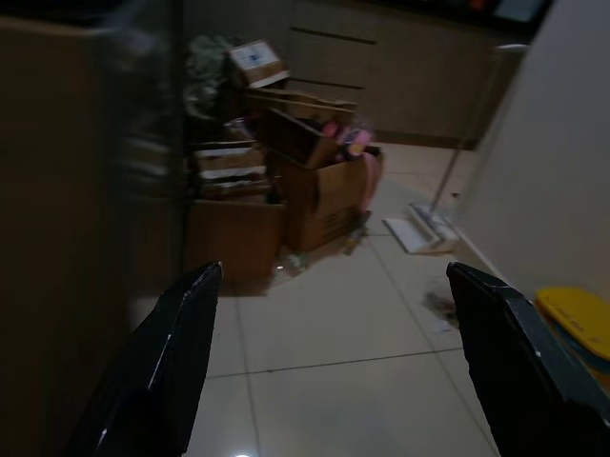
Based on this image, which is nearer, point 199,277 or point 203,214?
point 199,277

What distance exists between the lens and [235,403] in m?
0.85

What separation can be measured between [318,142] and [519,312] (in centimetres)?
96.2

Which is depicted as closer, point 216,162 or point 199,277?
point 199,277

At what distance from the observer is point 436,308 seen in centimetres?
115.3

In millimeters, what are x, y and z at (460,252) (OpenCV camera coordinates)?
(540, 71, 1422)

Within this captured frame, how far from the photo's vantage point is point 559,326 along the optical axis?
3.024 feet

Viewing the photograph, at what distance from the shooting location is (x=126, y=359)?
0.227 ft

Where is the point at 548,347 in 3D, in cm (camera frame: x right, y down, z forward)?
(4.4, 2.1, 7.3)

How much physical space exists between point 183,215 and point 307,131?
1.249 ft

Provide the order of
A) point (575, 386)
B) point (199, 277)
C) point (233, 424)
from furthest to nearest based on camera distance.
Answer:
point (233, 424), point (199, 277), point (575, 386)

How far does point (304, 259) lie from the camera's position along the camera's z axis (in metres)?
1.19

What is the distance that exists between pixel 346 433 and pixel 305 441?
90mm

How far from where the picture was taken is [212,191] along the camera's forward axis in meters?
0.92

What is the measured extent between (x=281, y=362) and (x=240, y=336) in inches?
4.77

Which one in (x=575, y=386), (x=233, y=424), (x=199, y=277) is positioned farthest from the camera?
(x=233, y=424)

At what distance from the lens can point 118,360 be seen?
0.07 m

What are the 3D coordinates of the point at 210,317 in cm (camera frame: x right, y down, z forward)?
(-2.6, 2.2, 10.1)

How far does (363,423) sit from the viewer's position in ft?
2.82

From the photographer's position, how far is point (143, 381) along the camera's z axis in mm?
66

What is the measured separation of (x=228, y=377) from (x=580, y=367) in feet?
2.98

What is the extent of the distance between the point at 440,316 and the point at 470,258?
1.146 feet
